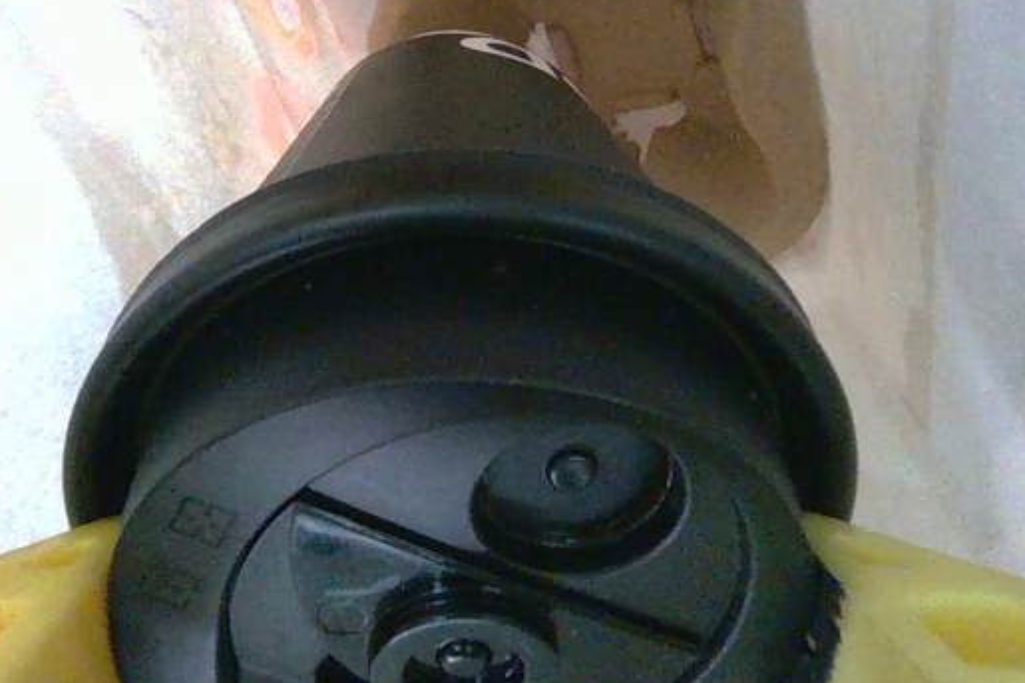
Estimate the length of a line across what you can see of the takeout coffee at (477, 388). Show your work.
True span ~ 7.6 cm
Edges: (82, 388), (840, 388)
Span in pixels = 840 - 82 = 758 px
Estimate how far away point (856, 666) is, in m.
0.068
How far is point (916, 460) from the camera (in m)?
0.300
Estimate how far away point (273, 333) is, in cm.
6.9
